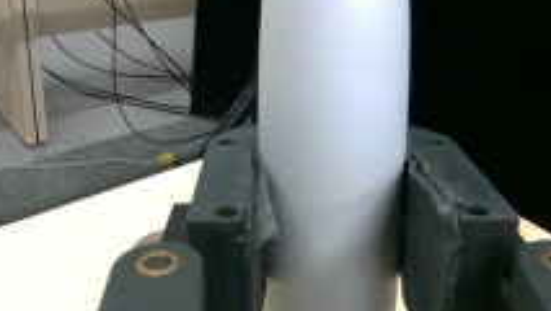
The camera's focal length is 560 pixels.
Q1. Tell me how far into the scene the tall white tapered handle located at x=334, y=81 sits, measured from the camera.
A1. 3.2 inches

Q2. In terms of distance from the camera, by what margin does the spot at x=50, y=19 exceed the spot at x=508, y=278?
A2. 54.5 inches

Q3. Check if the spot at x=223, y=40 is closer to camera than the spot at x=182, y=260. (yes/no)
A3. No

